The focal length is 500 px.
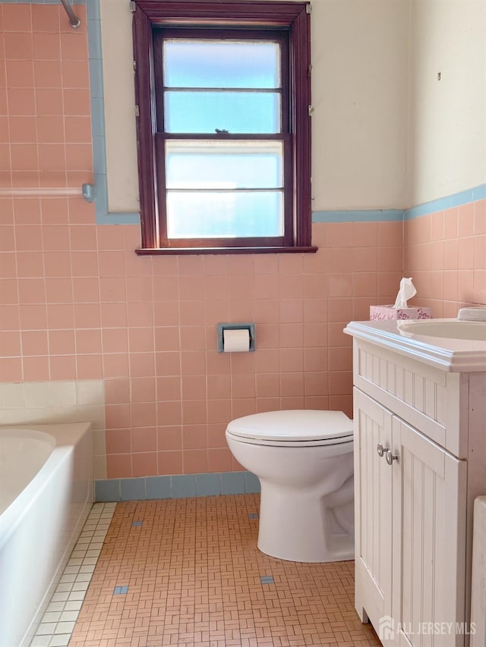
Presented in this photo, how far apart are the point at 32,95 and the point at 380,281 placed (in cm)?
172

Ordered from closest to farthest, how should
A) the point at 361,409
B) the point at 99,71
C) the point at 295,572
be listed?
the point at 361,409, the point at 295,572, the point at 99,71

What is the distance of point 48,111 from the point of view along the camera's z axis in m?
2.14

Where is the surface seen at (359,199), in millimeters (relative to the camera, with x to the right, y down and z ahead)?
(531, -567, 2289)

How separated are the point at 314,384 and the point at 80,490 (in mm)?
1111

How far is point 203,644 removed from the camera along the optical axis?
1.40 metres

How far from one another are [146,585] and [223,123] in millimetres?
1906

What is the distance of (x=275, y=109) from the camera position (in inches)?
91.0

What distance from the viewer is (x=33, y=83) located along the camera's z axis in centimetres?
212

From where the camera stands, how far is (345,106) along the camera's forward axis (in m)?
2.24

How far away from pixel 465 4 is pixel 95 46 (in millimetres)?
1444

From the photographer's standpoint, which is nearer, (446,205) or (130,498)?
(446,205)

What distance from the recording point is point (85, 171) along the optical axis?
7.13 ft

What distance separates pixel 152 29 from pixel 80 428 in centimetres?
177

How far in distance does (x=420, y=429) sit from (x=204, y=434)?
1.44 meters

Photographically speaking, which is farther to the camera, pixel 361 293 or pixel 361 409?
pixel 361 293

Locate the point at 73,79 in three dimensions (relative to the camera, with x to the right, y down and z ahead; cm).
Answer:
(-72, -104, 213)

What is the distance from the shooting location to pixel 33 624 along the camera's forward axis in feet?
4.64

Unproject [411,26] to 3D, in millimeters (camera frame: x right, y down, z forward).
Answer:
(734, -1296, 2193)

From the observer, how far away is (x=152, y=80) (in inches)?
87.6

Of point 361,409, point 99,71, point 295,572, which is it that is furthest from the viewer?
point 99,71

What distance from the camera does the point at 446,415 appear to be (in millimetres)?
908

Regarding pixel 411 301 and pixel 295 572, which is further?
pixel 411 301
